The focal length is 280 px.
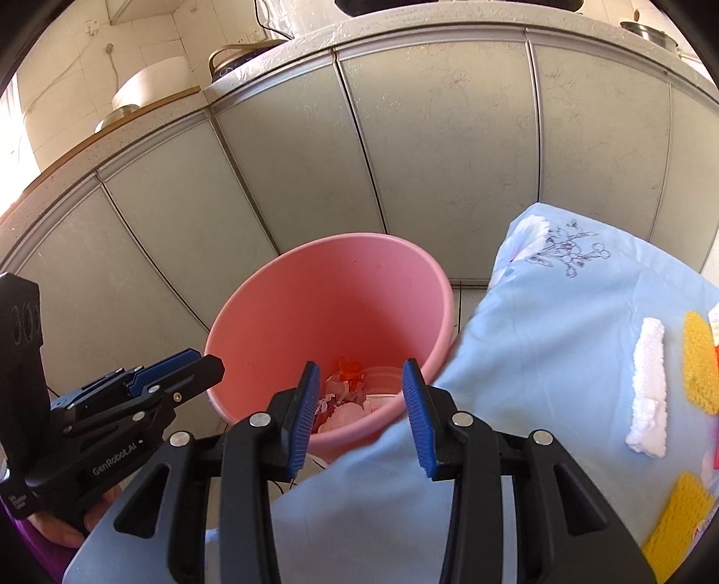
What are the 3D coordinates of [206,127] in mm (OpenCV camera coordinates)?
(-406, -444, 545)

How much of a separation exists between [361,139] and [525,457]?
62.8 centimetres

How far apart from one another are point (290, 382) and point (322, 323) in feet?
0.294

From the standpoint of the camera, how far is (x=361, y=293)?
333 mm

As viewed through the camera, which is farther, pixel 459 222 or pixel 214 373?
pixel 459 222

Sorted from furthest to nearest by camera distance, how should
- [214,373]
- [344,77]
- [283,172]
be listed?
[283,172] > [344,77] > [214,373]

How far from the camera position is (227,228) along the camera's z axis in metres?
0.674

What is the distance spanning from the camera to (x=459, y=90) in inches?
16.05

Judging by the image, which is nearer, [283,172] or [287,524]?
[287,524]

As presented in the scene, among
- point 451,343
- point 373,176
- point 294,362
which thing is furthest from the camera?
point 373,176

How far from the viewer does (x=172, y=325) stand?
52.2cm

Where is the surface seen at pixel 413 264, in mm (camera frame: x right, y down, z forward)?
(49, -29, 254)

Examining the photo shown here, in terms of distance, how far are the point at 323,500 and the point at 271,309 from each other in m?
0.224

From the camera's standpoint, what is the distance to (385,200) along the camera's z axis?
0.651 m

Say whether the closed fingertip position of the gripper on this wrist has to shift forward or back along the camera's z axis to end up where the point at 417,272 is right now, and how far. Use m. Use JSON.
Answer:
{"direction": "forward", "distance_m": 0.123}

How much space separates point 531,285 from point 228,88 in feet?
2.431

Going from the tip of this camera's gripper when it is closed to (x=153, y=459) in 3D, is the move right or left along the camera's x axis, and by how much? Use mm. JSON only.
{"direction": "left", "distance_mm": 60}

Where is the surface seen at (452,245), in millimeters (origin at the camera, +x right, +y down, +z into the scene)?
(241, -133, 690)

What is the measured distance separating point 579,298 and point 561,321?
0.030 metres

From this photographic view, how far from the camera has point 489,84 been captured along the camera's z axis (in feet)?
1.228

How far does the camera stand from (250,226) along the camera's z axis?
29.87 inches

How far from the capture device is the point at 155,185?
1.473 feet

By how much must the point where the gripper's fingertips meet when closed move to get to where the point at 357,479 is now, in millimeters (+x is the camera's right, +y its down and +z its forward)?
(-3, 62, -3)

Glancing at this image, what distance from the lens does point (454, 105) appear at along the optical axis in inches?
17.05

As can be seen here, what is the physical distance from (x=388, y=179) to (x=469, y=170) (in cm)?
18.8

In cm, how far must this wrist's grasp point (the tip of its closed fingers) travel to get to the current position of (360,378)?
28.4
